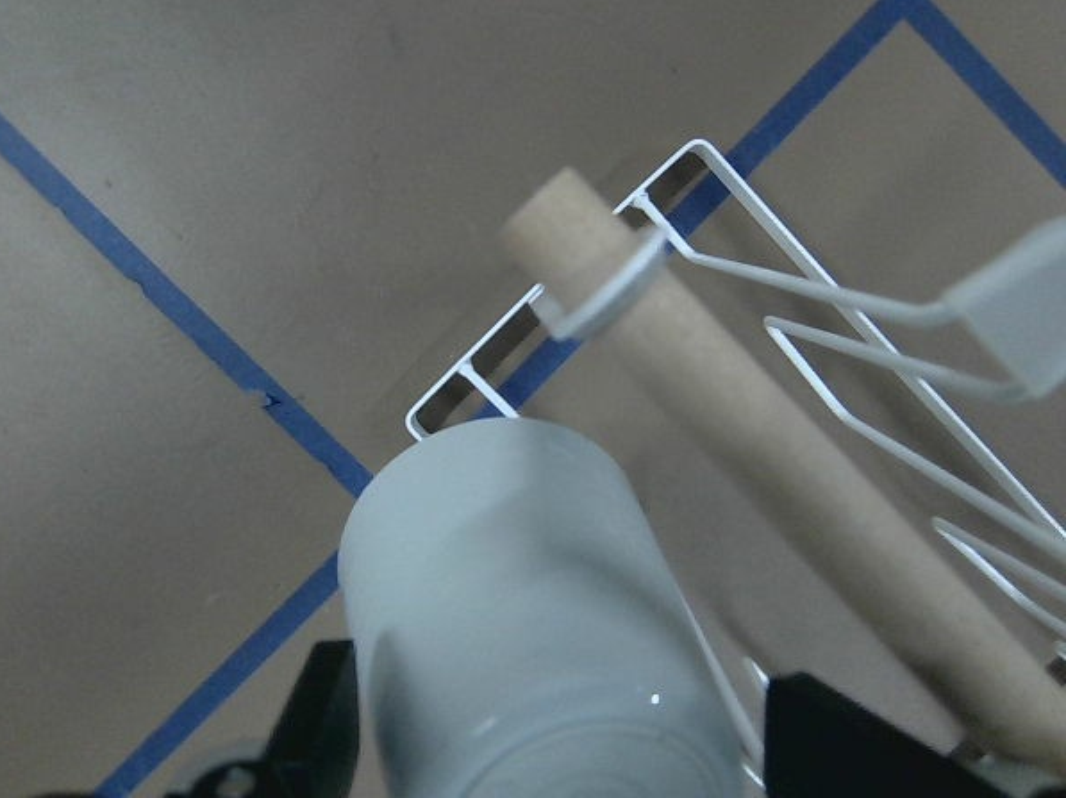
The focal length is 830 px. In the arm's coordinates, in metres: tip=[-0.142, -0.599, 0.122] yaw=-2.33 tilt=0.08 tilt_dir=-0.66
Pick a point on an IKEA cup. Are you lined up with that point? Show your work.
IKEA cup: pixel (511, 566)
Going straight down, the gripper lands at: (559, 668)
Gap right in the image ≈ -0.009 m
Gap up in the image ≈ 0.024 m
Image right, in the arm's axes = (cos(yaw), sin(yaw)) = (cos(-2.33), sin(-2.33)) = (-0.688, -0.725)
Image up, in the arm's axes = (-sin(yaw), cos(yaw)) = (0.725, -0.688)
Move = gap right * image right + gap up * image up = -0.009 * (-0.688, -0.725) + 0.024 * (0.725, -0.688) = (0.024, -0.010) m
Target = tip + move = (-0.142, -0.599) + (0.024, -0.010) = (-0.118, -0.609) m
Length of the move = sqrt(0.024^2 + (-0.010)^2) = 0.026 m
Lined up (within 0.02 m)? 0.026 >= 0.02, so no
